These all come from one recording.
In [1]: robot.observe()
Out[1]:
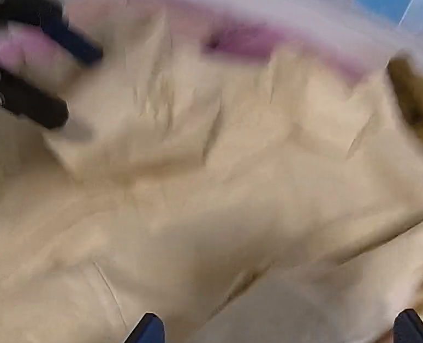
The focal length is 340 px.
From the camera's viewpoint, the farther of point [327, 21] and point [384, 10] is point [327, 21].
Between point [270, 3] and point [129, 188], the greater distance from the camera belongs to point [270, 3].
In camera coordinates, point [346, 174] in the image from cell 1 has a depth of 30.2 centimetres.
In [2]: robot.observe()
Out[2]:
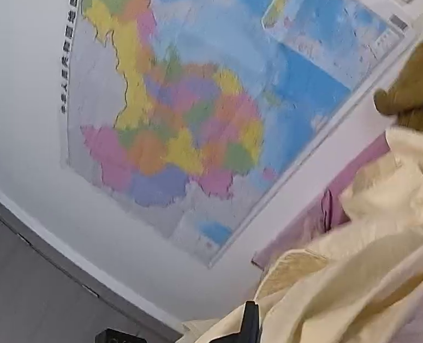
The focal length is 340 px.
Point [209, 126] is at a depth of 74.0 centimetres.
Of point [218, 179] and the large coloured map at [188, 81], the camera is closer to the large coloured map at [188, 81].
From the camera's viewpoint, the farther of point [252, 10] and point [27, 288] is point [27, 288].
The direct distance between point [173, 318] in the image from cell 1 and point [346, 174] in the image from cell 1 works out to 20.6 centimetres.
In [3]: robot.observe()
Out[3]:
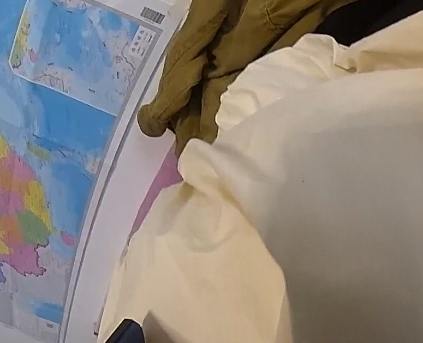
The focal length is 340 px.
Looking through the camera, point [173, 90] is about 33.7 centimetres away.
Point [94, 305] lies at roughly 75.8 centimetres from the camera.
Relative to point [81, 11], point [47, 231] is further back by 23.5 centimetres.
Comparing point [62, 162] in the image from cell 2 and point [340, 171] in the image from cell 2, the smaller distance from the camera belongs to point [340, 171] in the image from cell 2.
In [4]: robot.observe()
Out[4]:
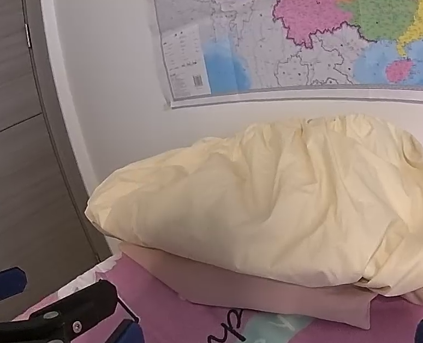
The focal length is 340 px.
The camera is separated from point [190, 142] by 73.9 centimetres.
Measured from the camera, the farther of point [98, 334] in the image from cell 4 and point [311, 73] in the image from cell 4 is point [311, 73] in the image from cell 4.
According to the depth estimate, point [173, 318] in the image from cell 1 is 19.7 centimetres from the camera.
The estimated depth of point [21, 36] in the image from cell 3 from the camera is 39.2 centimetres.
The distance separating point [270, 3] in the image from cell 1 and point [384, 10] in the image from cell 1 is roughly 19.8 centimetres.
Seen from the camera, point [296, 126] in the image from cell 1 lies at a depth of 34.2 centimetres.
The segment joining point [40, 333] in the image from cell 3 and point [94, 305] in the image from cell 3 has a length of 30.3 centimetres.
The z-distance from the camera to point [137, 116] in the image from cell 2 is 82.3 centimetres.
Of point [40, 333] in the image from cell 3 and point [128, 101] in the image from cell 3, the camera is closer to point [128, 101] in the image from cell 3.
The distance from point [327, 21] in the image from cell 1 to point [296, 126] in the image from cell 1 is 25.7 centimetres.
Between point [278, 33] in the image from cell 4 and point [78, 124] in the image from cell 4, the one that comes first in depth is point [278, 33] in the image from cell 4.
